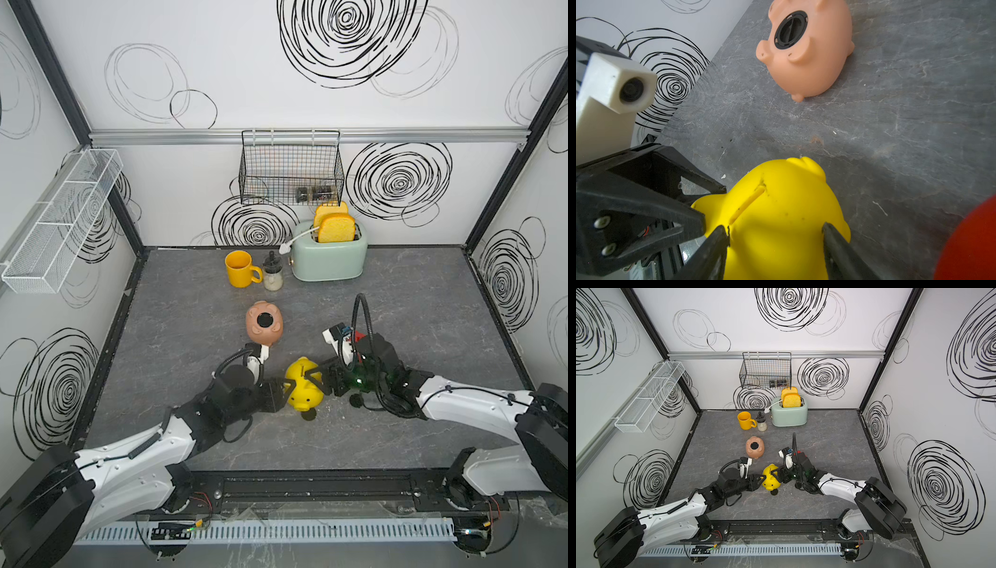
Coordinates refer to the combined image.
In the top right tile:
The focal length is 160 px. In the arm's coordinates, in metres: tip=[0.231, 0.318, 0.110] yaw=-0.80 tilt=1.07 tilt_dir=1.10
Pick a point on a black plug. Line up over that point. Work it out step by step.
Black plug: at (790, 29)
Spot straight below the gripper: (774, 231)
Offset right in the image ~ 0.020 m
Offset up in the image ~ 0.191 m
Image right, in the arm's axes = (cos(yaw), sin(yaw)) = (cos(-0.80), sin(-0.80)) = (0.697, -0.717)
Image up, in the arm's axes = (-sin(yaw), cos(yaw)) = (0.717, 0.697)
Move = offset right * image right + offset up * image up = 0.020 * (0.697, -0.717) + 0.191 * (0.717, 0.697) = (0.151, 0.119) m
Target = tip + move = (0.231, 0.318) + (0.151, 0.119) = (0.382, 0.437) m
Length of the move = sqrt(0.151**2 + 0.119**2) = 0.192 m
Lined up before moving (within 0.02 m)? 0.192 >= 0.02, so no
